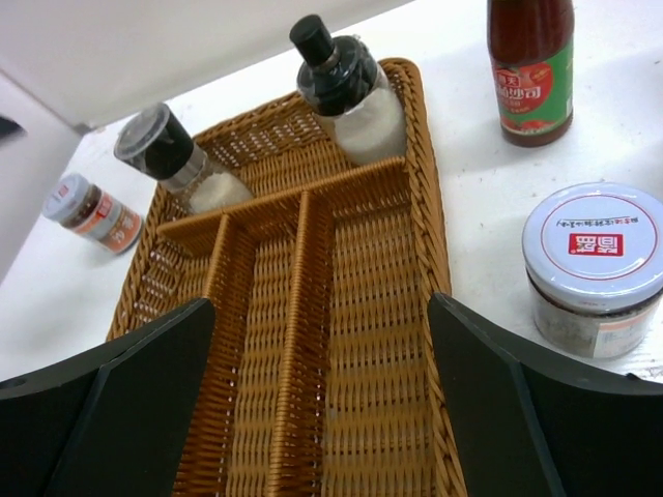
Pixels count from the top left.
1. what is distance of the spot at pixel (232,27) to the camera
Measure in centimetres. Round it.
61 centimetres from the camera.
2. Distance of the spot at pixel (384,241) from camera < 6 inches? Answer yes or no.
no
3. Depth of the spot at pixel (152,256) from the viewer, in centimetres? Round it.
Close to 40 centimetres.
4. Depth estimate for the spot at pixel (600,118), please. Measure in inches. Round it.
The camera is 12 inches from the spot at pixel (600,118).
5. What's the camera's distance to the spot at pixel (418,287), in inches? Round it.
The camera is 12 inches from the spot at pixel (418,287).
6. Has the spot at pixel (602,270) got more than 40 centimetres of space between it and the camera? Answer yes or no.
no
